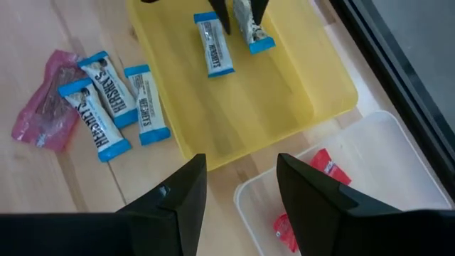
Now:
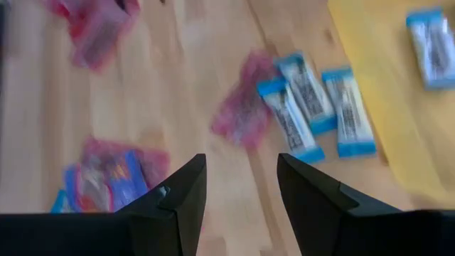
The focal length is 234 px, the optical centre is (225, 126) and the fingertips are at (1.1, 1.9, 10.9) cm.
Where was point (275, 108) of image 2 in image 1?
[78, 108]
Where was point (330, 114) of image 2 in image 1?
[131, 108]
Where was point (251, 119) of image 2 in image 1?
[57, 122]
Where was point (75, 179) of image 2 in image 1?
out of view
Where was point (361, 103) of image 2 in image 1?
[156, 95]
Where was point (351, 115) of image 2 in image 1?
[147, 107]
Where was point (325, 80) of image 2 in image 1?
[128, 76]
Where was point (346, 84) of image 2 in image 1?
[144, 78]
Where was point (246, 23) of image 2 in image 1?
[50, 24]
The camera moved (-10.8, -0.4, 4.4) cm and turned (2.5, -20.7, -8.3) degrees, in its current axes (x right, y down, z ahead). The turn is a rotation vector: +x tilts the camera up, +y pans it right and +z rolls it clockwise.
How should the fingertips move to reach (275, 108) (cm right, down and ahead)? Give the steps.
In image 1: (78, 108)
Lens distortion: small
Without the rotation = (78, 108) rotated by (-2.5, 20.7, 8.3) degrees = (180, 108)
Parallax in x = 180 - 275 = -95 px
Pixels from centre = 180 - 225 = -45 px
Depth = (focal length * move right - pixels from centre * move ahead) / parallax = (234 * (-10.8) - (-45) * 4.4) / (-95) = (-2527.2 - (-198)) / (-95) = -2329.2 / (-95) = 24.5 cm
Right of the camera = (x - centre x) * depth / focal length = (275 - 225) * 24.5 / 234 = 5.2 cm
Down from the camera = (y - centre y) * depth / focal length = (108 - 126) * 24.5 / 234 = -1.9 cm
From the fingertips = (right, down, depth) - fingertips = (5.2, -1.9, 24.5) - (1.1, 1.9, 10.9) = (4.1, -3.8, 13.6) cm
Would the fingertips close on that exact spot? no
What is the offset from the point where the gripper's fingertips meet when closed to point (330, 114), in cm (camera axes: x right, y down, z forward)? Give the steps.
In image 1: (131, 108)
Lens distortion: small
Without the rotation = (131, 108) rotated by (-2.5, 20.7, 8.3) degrees = (223, 113)
Parallax in x = 223 - 330 = -107 px
Pixels from centre = 223 - 225 = -2 px
Depth = (focal length * move right - pixels from centre * move ahead) / parallax = (234 * (-10.8) - (-2) * 4.4) / (-107) = (-2527.2 - (-8.8)) / (-107) = -2518.4 / (-107) = 23.5 cm
Right of the camera = (x - centre x) * depth / focal length = (330 - 225) * 23.5 / 234 = 10.5 cm
Down from the camera = (y - centre y) * depth / focal length = (114 - 126) * 23.5 / 234 = -1.2 cm
From the fingertips = (right, down, depth) - fingertips = (10.5, -1.2, 23.5) - (1.1, 1.9, 10.9) = (9.4, -3.1, 12.6) cm
Would the fingertips close on that exact spot? no
